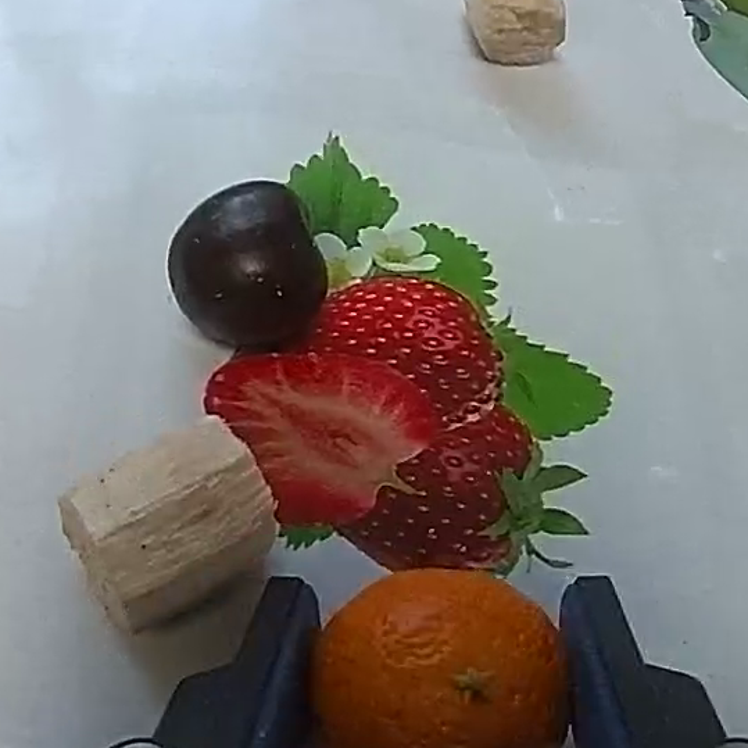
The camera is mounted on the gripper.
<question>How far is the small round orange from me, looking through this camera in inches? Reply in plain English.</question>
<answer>The distance between the camera and the small round orange comes out to 3.9 inches.</answer>
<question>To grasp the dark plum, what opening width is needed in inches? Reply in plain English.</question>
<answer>From the image, the width of the dark plum is estimated at 1.0 inches.</answer>
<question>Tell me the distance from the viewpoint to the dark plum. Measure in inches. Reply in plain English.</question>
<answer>From the viewpoint of this photo, the dark plum is 5.3 inches away.</answer>
